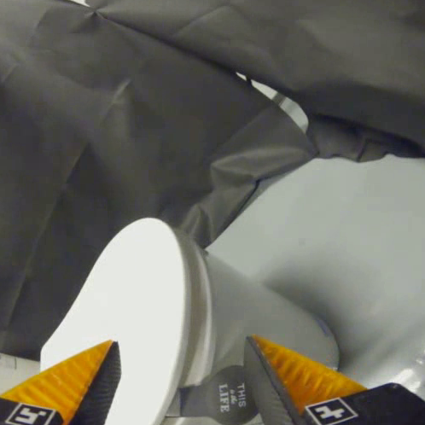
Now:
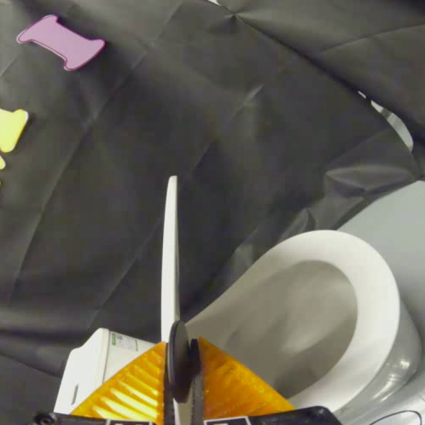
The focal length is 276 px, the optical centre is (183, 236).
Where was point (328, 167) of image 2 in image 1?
[213, 158]
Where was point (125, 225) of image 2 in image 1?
[7, 243]
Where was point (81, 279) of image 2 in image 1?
out of view
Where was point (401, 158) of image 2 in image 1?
[291, 136]
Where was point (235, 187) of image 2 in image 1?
[112, 191]
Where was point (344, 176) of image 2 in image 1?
[230, 164]
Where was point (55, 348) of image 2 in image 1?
out of view
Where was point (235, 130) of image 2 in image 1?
[104, 131]
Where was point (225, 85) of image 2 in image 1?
[91, 85]
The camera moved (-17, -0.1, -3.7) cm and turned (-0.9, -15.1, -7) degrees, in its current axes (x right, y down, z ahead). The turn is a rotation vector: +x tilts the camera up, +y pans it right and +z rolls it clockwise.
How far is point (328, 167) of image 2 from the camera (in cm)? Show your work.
Match in image 1: (213, 158)
Lens distortion: too large to triangulate
Depth by eye ≈ 90.8 cm
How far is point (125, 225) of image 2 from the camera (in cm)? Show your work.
Match in image 1: (7, 243)
Lens distortion: too large to triangulate
Depth by eye ≈ 100.0 cm
